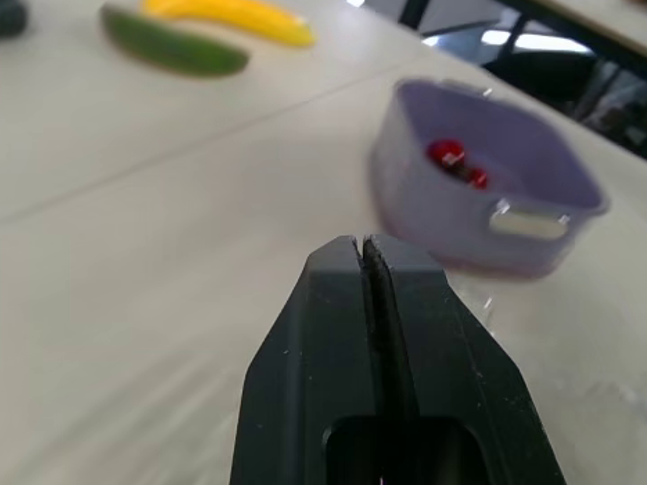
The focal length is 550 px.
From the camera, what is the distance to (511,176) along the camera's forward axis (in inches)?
18.15

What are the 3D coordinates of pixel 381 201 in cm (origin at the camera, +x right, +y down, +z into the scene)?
(4.2, -3.1, 40.0)

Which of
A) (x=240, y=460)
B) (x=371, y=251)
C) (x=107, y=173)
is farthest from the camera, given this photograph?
(x=107, y=173)

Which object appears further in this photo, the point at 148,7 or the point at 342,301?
the point at 148,7

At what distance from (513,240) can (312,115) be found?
8.31 inches

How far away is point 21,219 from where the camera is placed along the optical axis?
11.78 inches

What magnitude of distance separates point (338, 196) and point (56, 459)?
0.256m

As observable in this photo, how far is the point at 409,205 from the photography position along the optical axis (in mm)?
362

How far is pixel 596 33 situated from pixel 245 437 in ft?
4.177

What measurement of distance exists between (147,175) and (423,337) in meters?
0.325

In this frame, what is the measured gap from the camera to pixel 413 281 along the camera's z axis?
0.241 feet

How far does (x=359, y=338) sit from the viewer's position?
6.6cm

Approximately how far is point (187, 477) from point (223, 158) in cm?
23.3

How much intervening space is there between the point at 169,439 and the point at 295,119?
30.4 cm

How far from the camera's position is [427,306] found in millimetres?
70

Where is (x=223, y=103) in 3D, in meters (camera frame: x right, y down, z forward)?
(-0.085, -0.119, 0.454)

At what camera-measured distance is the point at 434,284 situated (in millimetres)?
74

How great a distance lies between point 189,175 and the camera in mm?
372

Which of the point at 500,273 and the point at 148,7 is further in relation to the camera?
the point at 148,7

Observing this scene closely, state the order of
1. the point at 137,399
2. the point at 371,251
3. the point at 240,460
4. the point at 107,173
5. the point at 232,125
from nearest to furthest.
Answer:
the point at 240,460 < the point at 371,251 < the point at 137,399 < the point at 107,173 < the point at 232,125

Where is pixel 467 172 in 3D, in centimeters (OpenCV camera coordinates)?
(11.3, -5.6, 42.8)

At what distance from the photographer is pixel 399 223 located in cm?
37.5

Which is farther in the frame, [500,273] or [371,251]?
[500,273]
